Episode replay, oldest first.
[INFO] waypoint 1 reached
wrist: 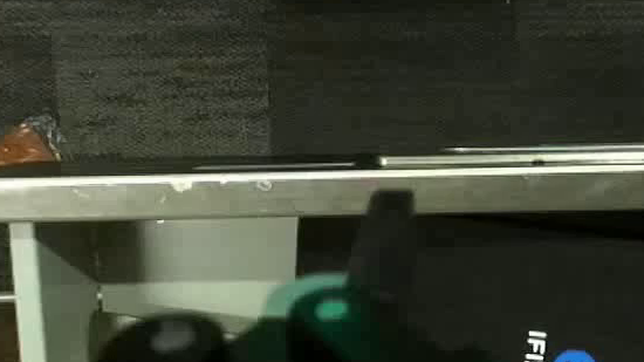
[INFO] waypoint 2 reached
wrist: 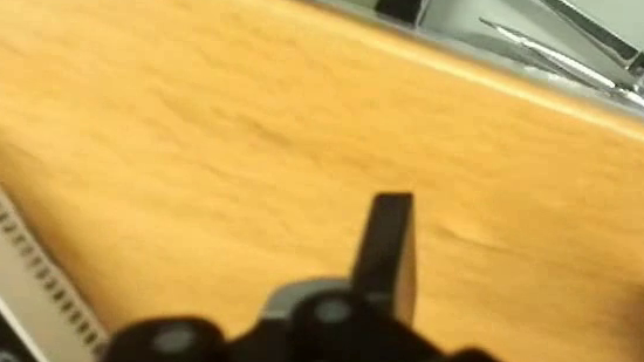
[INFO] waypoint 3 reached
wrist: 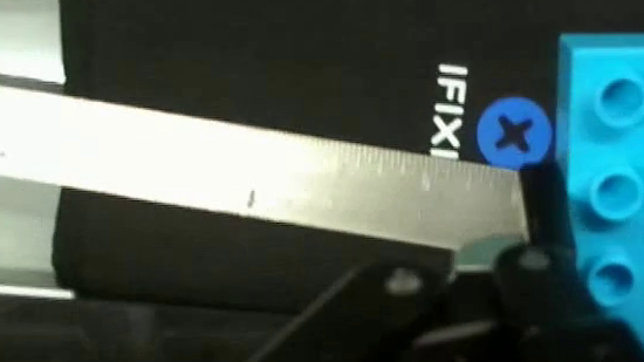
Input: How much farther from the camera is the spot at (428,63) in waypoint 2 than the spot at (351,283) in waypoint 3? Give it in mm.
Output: 76
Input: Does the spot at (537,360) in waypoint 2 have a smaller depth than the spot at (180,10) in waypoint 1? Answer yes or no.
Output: yes
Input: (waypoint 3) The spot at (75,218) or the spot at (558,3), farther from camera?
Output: spot at (75,218)
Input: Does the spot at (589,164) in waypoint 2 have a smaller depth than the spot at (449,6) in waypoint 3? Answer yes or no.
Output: yes
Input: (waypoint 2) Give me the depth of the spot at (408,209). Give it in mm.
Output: 147
